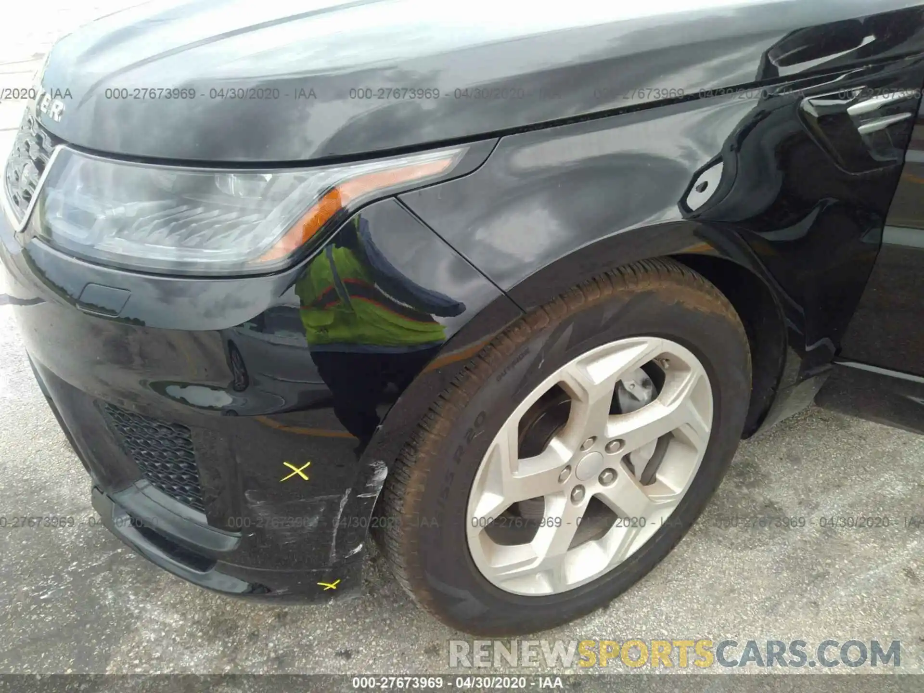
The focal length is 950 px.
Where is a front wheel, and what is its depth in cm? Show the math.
Position in the image: (571, 451)
Edges: (421, 603), (724, 299)
Apparent size = sqrt((724 - 421)^2 + (603 - 299)^2) = 429 px
True size ≈ 77.1 cm
Distance = focal length * true size / apparent size = 950 * 77.1 / 429 = 170.7 cm
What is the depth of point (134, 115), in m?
1.504
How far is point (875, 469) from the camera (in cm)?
233.0
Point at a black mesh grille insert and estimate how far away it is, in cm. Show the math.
Position in the image: (160, 453)
Edges: (110, 404), (204, 511)
Apparent size = sqrt((204 - 110)^2 + (511 - 404)^2) = 142 px
True size ≈ 24.5 cm
Distance = focal length * true size / apparent size = 950 * 24.5 / 142 = 163.9 cm
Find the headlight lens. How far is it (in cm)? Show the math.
Position in the image: (211, 211)
Edges: (30, 222), (451, 170)
Apparent size = sqrt((451 - 30)^2 + (222 - 170)^2) = 424 px
True size ≈ 63.9 cm
Distance = focal length * true size / apparent size = 950 * 63.9 / 424 = 143.2 cm
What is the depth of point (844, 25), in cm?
164.8
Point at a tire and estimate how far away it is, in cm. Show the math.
Position in the image: (494, 401)
Edges: (407, 589), (710, 285)
Apparent size = sqrt((710 - 407)^2 + (589 - 285)^2) = 429 px
True size ≈ 73.6 cm
Distance = focal length * true size / apparent size = 950 * 73.6 / 429 = 163.0 cm
